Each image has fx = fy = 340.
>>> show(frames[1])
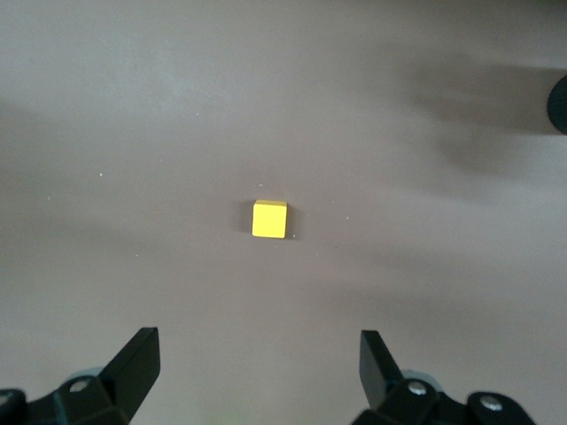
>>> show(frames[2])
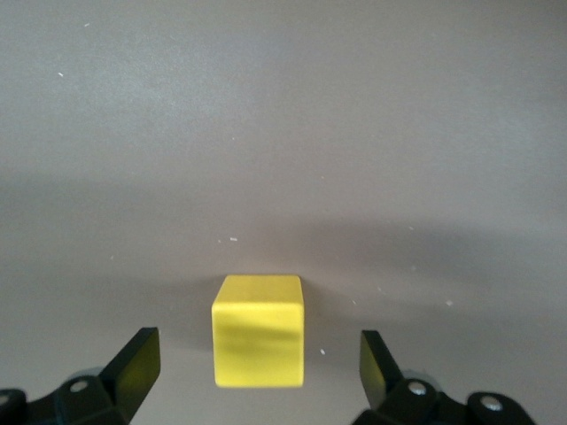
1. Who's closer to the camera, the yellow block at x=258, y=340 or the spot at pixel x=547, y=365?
the yellow block at x=258, y=340
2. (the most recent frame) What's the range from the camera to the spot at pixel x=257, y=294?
approximately 7.9 inches
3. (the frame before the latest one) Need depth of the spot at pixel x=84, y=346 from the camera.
approximately 24.7 inches
